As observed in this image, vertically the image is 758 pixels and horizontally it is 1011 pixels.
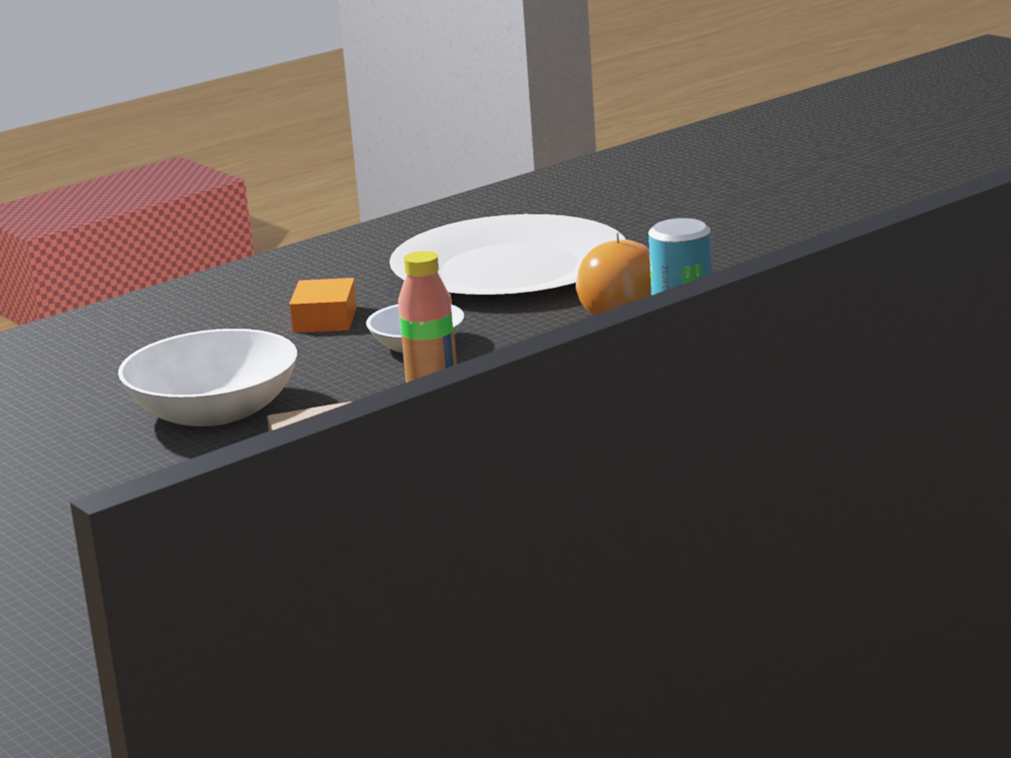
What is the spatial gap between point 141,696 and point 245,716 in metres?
0.068

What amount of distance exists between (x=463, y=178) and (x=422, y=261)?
6.324ft

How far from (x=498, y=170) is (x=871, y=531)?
7.571ft

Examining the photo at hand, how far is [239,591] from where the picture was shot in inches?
43.95

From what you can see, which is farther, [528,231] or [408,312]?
[528,231]

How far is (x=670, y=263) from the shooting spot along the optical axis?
185.7cm

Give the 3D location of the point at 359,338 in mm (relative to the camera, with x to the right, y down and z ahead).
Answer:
(-139, -39, 2051)

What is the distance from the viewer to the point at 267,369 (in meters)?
1.940

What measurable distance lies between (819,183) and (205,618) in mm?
1421

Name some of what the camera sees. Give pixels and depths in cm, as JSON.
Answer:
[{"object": "bottle", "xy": [425, 317], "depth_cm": 186.3}, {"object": "plate", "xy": [508, 252], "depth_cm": 223.9}]

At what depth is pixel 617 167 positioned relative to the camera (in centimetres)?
250.3

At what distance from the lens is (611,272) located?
1.994 metres

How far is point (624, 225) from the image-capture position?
2.306 metres

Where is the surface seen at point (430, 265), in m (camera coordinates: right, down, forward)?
(-0.064, -0.097, 1.856)

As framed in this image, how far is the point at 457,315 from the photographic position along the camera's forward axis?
2.022m

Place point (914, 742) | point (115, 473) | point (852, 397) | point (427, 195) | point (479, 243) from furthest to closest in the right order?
point (427, 195) → point (479, 243) → point (115, 473) → point (914, 742) → point (852, 397)

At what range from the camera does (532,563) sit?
124.2 cm

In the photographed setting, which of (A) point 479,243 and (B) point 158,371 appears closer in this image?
(B) point 158,371
